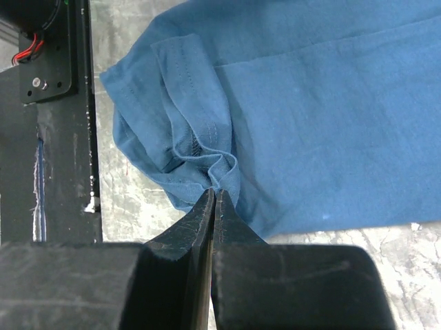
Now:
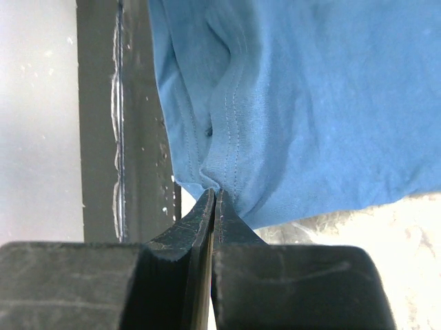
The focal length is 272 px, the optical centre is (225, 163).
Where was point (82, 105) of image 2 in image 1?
[4, 237]
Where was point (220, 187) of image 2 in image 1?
moved
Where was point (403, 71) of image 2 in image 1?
[292, 203]
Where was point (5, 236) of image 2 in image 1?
out of view
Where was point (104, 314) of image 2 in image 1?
on the gripper
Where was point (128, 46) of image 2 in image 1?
[49, 177]
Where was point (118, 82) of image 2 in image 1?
[40, 213]
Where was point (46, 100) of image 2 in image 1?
out of view
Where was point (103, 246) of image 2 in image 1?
on the gripper
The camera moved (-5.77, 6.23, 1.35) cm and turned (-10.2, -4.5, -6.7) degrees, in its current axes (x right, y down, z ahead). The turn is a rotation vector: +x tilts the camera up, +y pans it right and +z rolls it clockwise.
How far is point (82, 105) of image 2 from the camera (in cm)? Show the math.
Match in image 1: (4, 237)
Lens distortion: small
Without the rotation = (4, 237) rotated by (10.2, 4.5, 6.7) degrees = (38, 162)
Shift in y = 162 − 105 = 57 px
Pixels from centre = 162 − 163 = -1 px
Depth = (focal length × move down − pixels from centre × move ahead) ÷ shift = (272 × 6.23 − (-1) × 1.35) ÷ 57 = (1694.56 − (-1.35)) ÷ 57 = 1695.91 ÷ 57 = 29.8 cm
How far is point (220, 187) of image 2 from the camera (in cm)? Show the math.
Match in image 1: it moved, so can't triangulate
Depth by eye ≈ 16.5 cm
